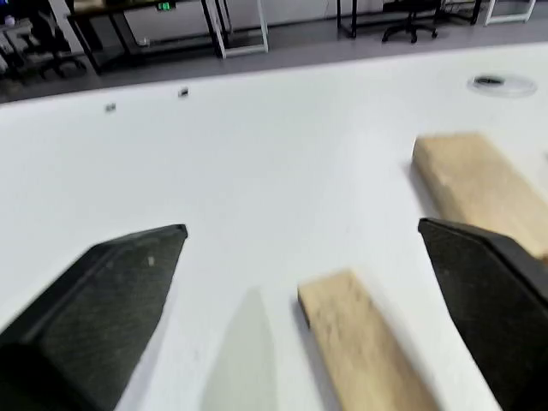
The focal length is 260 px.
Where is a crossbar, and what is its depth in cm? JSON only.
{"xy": [363, 342], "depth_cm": 10.0}
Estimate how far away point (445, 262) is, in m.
0.082
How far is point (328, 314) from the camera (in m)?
0.109
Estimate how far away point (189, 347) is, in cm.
11.9
